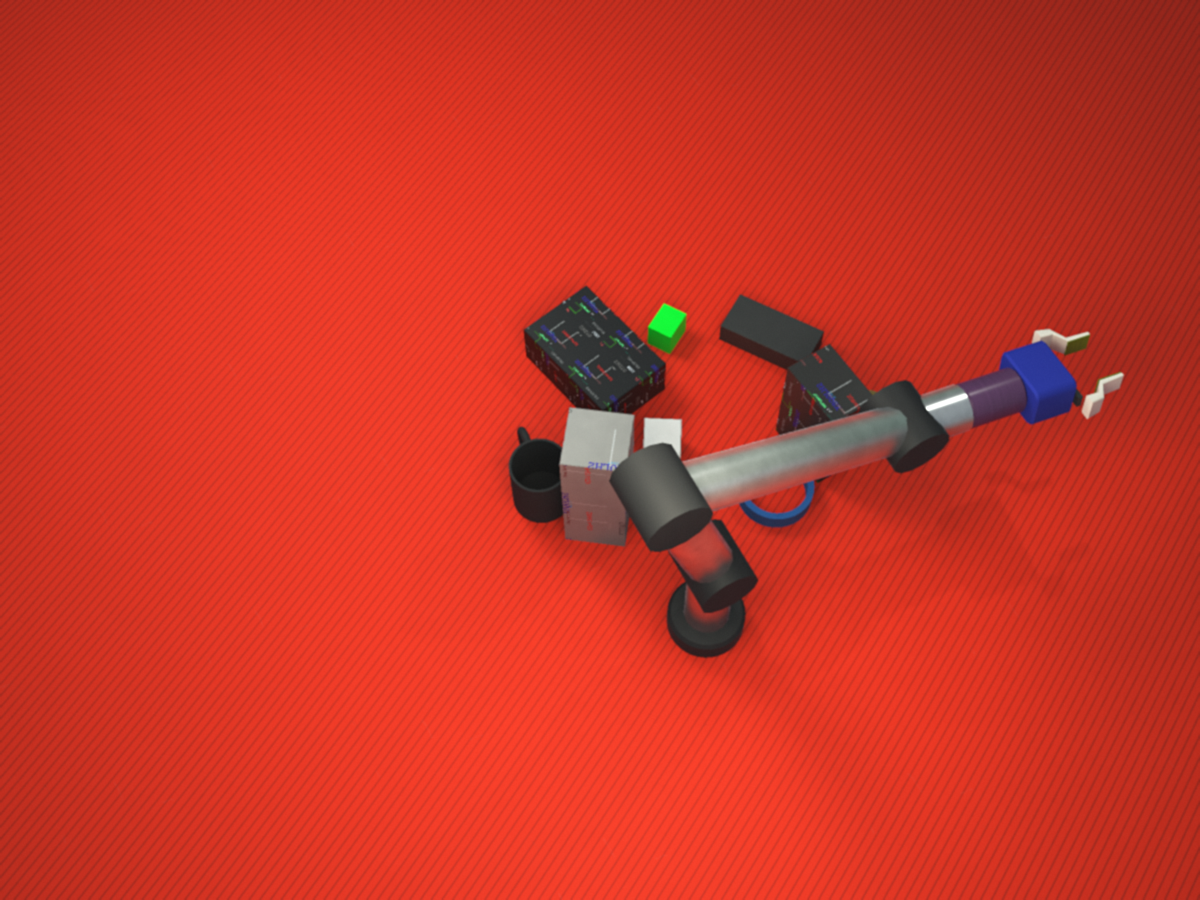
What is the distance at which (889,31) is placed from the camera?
2.15 m

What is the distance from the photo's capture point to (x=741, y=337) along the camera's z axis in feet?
6.14

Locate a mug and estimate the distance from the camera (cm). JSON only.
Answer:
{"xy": [536, 474], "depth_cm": 181.0}

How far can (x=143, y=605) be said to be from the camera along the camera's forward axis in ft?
5.71

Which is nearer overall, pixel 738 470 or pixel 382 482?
pixel 738 470

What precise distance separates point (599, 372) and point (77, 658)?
69.9 cm

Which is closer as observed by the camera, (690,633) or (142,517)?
(690,633)

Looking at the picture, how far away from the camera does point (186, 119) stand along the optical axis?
2084 millimetres

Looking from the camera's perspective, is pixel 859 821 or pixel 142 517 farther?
pixel 142 517

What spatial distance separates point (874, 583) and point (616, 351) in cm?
42.0

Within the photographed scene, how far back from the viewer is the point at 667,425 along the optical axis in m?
1.78

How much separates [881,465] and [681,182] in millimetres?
497

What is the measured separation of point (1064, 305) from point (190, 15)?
1.32 metres

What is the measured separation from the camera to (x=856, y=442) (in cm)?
150.0

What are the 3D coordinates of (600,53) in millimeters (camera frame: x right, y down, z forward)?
(1, -573, 2133)

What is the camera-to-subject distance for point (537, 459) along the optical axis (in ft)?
5.85

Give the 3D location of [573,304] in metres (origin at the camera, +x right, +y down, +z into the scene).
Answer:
(-0.033, -0.183, 1.854)

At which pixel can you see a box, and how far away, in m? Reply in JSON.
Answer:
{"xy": [769, 333], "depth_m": 1.867}

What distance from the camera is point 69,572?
1760 millimetres
